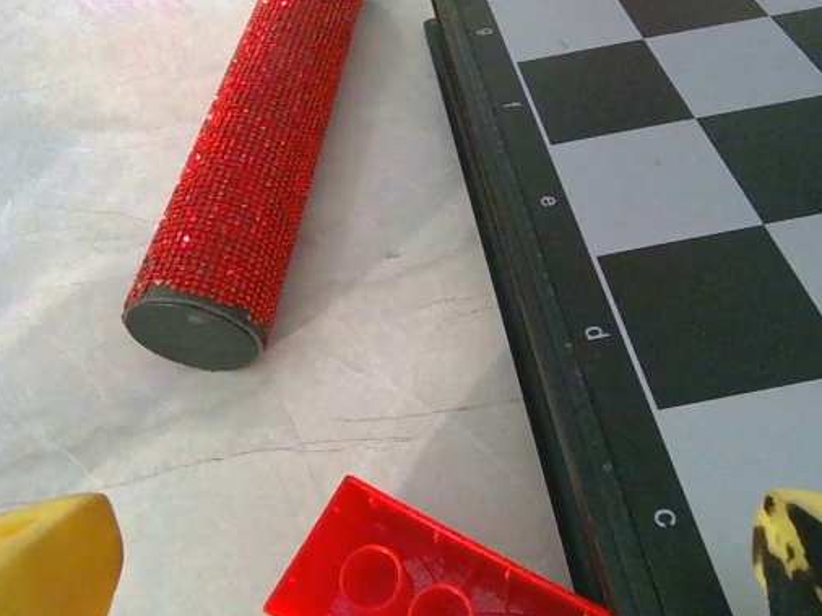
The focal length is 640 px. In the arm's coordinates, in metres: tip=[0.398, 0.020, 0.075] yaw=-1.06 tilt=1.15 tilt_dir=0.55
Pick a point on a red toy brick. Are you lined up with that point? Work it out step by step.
Red toy brick: at (384, 576)
Spot straight below the gripper: (452, 596)
Gap right in the image: about -0.015 m
Gap up in the image: about 0.005 m
Image right, in the arm's axes = (cos(yaw), sin(yaw)) = (cos(-1.06), sin(-1.06)) = (0.489, -0.872)
Image up, in the arm's axes = (-sin(yaw), cos(yaw)) = (0.872, 0.489)
Move = gap right * image right + gap up * image up = -0.015 * (0.489, -0.872) + 0.005 * (0.872, 0.489) = (-0.003, 0.016) m
New position = tip + move = (0.398, 0.020) + (-0.003, 0.016) = (0.395, 0.036) m
Distance to move = sqrt((-0.003)^2 + 0.016^2) = 0.016 m
Lined up (within 0.02 m)? 0.016 < 0.02, so yes
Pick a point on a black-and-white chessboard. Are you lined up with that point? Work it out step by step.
Black-and-white chessboard: at (757, 153)
Spot straight below the gripper: (452, 596)
Gap right in the image: about 0.082 m
Gap up in the image: about 0.096 m
Image right, in the arm's axes = (cos(yaw), sin(yaw)) = (cos(-1.06), sin(-1.06)) = (0.489, -0.872)
Image up, in the arm's axes = (-sin(yaw), cos(yaw)) = (0.872, 0.489)
Move = gap right * image right + gap up * image up = 0.082 * (0.489, -0.872) + 0.096 * (0.872, 0.489) = (0.124, -0.025) m
New position = tip + move = (0.398, 0.020) + (0.124, -0.025) = (0.522, -0.005) m
Distance to move = sqrt(0.124^2 + (-0.025)^2) = 0.126 m
Lined up (within 0.02 m)? 0.126 >= 0.02, so no
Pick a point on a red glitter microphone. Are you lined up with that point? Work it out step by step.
Red glitter microphone: at (262, 137)
Spot straight below the gripper: (452, 596)
Gap right in the image: about -0.054 m
Gap up in the image: about 0.128 m
Image right, in the arm's axes = (cos(yaw), sin(yaw)) = (cos(-1.06), sin(-1.06)) = (0.489, -0.872)
Image up, in the arm's axes = (-sin(yaw), cos(yaw)) = (0.872, 0.489)
Move = gap right * image right + gap up * image up = -0.054 * (0.489, -0.872) + 0.128 * (0.872, 0.489) = (0.085, 0.110) m
New position = tip + move = (0.398, 0.020) + (0.085, 0.110) = (0.483, 0.130) m
Distance to move = sqrt(0.085^2 + 0.110^2) = 0.139 m
Lined up (within 0.02 m)? 0.139 >= 0.02, so no
